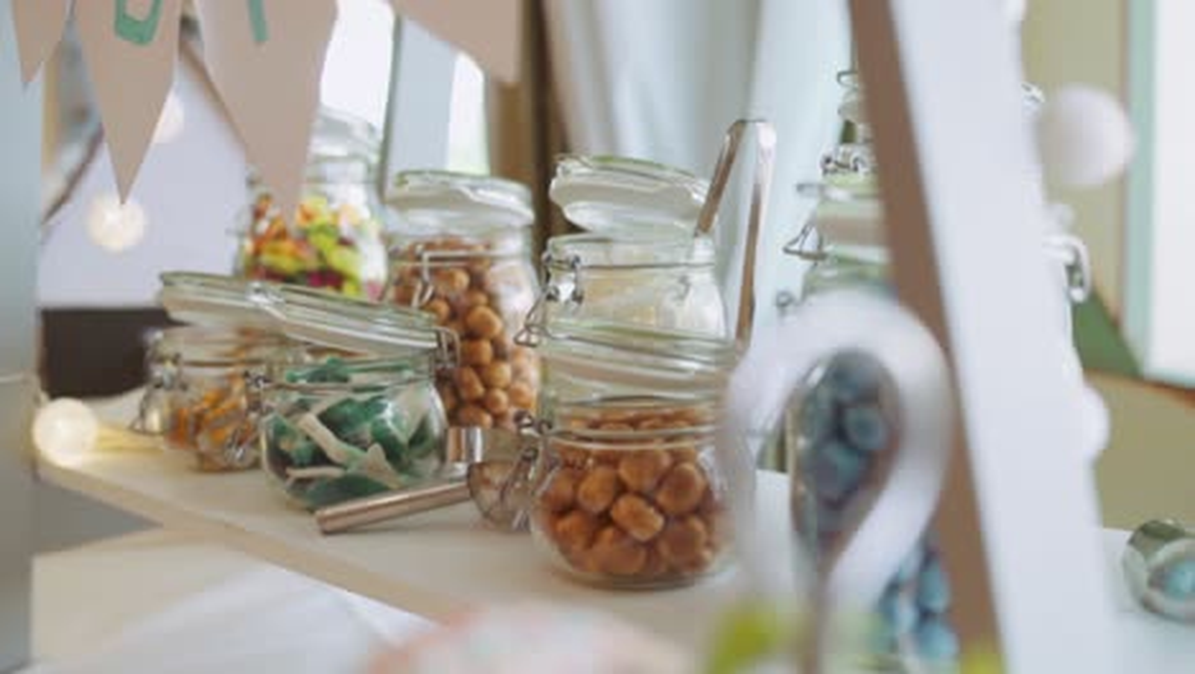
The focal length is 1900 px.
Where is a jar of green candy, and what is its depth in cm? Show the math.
Pixel: (351, 399)
Endpoints: (340, 501), (363, 302)
Size in pixels = √((363 - 340)² + (501 - 302)²) = 200 px
Physical size ≈ 11.2 cm
Depth = focal length × physical size / size in pixels = 1900 × 11.2 / 200 = 106.4 cm
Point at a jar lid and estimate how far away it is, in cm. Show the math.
Pixel: (639, 356)
Endpoints: (542, 343), (734, 366)
Size in pixels = √((734 - 542)² + (366 - 343)²) = 193 px
Physical size ≈ 9.2 cm
Depth = focal length × physical size / size in pixels = 1900 × 9.2 / 193 = 90.6 cm
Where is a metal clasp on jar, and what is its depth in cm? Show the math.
Pixel: (552, 292)
Endpoints: (522, 345), (578, 256)
Size in pixels = √((578 - 522)² + (345 - 256)²) = 105 px
Physical size ≈ 5.8 cm
Depth = focal length × physical size / size in pixels = 1900 × 5.8 / 105 = 105.0 cm
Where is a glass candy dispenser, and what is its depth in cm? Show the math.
Pixel: (859, 399)
Endpoints: (849, 72), (884, 654)
Size in pixels = √((884 - 849)² + (654 - 72)²) = 583 px
Physical size ≈ 23.9 cm
Depth = focal length × physical size / size in pixels = 1900 × 23.9 / 583 = 77.9 cm
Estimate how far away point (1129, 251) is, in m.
1.349
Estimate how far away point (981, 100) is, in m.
0.692
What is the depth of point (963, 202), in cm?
68.4
